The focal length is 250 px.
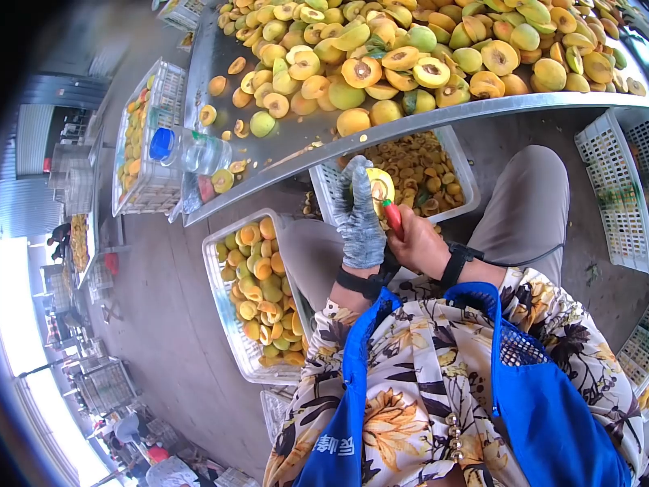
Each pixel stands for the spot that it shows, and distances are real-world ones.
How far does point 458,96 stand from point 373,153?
1.480 ft

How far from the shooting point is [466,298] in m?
0.28

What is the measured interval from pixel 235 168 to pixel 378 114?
0.33 metres

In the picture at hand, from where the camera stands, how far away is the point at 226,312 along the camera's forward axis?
80.8 centimetres

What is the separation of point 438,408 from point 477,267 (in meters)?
0.18

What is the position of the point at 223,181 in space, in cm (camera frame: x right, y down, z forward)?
(-23.7, -14.1, 53.1)

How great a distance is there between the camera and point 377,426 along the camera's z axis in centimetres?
16.1

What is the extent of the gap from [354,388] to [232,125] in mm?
633

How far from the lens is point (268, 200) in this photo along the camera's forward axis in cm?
95.4

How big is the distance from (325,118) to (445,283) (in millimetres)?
367

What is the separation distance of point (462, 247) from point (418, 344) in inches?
5.60

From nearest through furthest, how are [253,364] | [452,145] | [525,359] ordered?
1. [525,359]
2. [452,145]
3. [253,364]

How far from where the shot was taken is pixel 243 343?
0.82 m

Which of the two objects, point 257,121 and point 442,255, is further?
point 257,121

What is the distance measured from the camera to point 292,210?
93.0 cm

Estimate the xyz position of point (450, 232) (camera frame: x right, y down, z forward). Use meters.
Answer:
(0.394, -0.037, 0.712)

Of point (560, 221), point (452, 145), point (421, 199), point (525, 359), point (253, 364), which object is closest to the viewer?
point (525, 359)

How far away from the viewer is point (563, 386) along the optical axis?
112 millimetres

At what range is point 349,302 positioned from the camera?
32.6 centimetres

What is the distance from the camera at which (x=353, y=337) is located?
0.799 feet

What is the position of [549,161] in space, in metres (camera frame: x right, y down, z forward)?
(0.378, -0.150, 0.279)

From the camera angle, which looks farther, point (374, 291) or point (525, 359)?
point (374, 291)

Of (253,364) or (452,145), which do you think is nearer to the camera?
(452,145)
